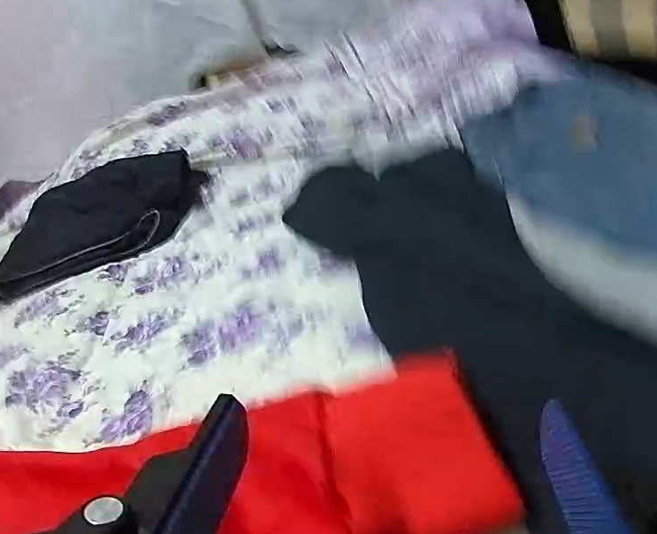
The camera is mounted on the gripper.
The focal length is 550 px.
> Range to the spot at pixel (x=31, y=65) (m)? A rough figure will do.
Roughly 0.84 meters.
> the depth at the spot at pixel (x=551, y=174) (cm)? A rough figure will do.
Roughly 32 centimeters.
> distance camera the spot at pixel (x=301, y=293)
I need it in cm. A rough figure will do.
Roughly 36 centimeters.
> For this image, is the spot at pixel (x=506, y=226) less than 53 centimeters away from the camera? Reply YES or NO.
YES.
